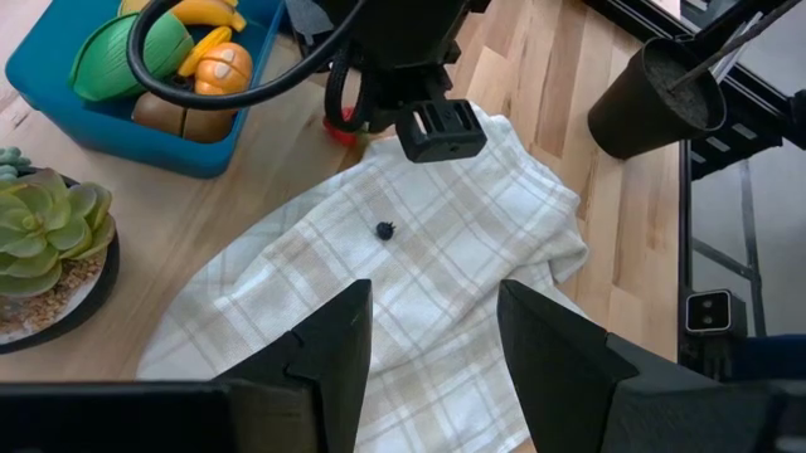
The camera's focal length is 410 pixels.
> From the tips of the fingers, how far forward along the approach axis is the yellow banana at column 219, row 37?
0.286 metres
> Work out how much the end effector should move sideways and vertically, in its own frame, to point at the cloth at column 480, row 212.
Right 0.059 metres, down 0.059 metres
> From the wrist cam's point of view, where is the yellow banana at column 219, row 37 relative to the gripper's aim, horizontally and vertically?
Left 0.171 metres, up 0.093 metres
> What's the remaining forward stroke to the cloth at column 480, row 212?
0.269 metres
